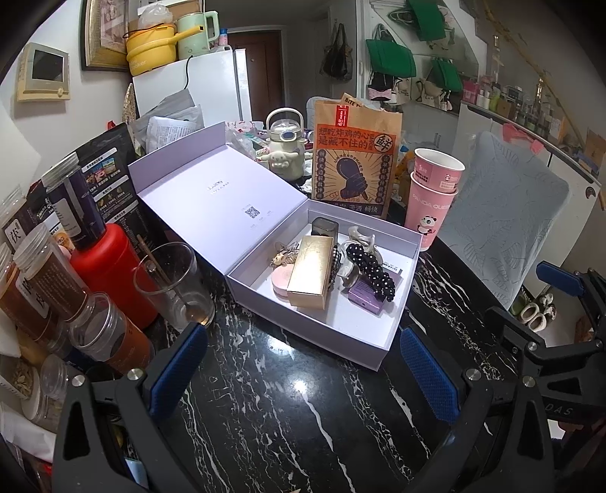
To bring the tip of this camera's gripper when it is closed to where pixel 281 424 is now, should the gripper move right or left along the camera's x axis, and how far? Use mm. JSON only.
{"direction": "left", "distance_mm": 23}

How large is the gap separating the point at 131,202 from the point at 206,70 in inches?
31.33

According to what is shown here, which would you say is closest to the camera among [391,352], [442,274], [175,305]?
[175,305]

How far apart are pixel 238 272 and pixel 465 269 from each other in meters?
0.40

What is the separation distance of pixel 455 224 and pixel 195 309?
90.8 cm

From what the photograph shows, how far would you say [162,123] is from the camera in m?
0.44

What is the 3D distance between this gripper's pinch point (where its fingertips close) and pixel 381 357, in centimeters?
14.7

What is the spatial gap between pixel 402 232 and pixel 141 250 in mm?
457

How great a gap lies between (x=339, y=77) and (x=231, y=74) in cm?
148.9

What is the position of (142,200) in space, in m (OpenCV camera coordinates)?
(-0.267, -0.093, 0.314)

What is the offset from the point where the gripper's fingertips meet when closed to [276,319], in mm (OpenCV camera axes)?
(-33, 47, 166)

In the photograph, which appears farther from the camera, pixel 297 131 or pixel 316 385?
pixel 297 131

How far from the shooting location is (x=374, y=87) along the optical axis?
149.0 centimetres

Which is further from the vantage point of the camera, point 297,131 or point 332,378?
point 297,131

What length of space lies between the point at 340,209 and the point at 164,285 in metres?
0.31

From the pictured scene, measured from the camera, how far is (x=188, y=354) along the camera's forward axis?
3.40 inches

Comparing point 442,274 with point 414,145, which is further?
point 414,145

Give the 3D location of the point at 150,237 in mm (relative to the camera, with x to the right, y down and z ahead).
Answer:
(-277, -36, 360)

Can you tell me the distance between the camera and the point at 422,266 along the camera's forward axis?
0.37 meters

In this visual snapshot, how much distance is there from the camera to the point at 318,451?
7.30 inches

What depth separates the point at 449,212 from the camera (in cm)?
78.2

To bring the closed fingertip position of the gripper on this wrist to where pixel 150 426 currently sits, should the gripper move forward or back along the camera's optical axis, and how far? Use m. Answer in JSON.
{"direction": "back", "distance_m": 0.089}

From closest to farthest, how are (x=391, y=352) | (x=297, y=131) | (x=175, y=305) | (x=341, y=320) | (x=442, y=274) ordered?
(x=175, y=305) < (x=391, y=352) < (x=341, y=320) < (x=442, y=274) < (x=297, y=131)

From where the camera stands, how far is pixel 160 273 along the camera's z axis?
27.5 centimetres

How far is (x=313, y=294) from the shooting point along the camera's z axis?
0.27 meters

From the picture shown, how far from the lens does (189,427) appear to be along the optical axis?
0.649ft

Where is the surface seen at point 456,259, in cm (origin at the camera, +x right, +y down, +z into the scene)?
(30.2, 0.5, 38.4)
